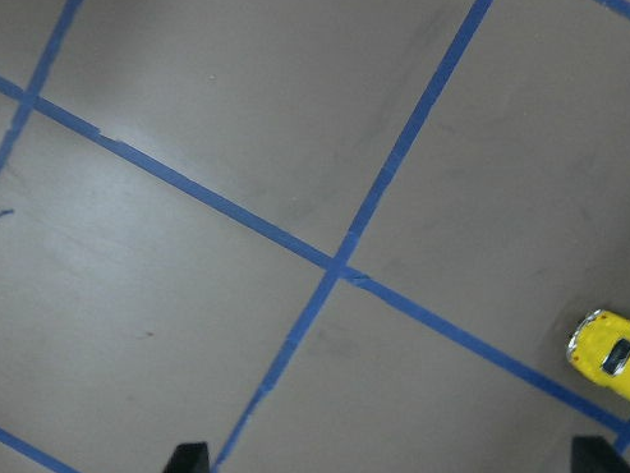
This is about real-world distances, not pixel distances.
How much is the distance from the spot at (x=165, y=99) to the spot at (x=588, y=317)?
~32.6 centimeters.

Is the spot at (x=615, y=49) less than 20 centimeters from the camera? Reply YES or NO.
NO.

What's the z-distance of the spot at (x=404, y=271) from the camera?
~41.2 centimeters.

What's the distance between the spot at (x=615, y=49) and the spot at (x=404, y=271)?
~20.2 centimeters.

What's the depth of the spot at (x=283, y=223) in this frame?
~41.7 centimeters.

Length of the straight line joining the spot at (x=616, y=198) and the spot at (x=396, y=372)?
~19.3 centimeters.

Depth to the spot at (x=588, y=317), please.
~39.1 centimeters.

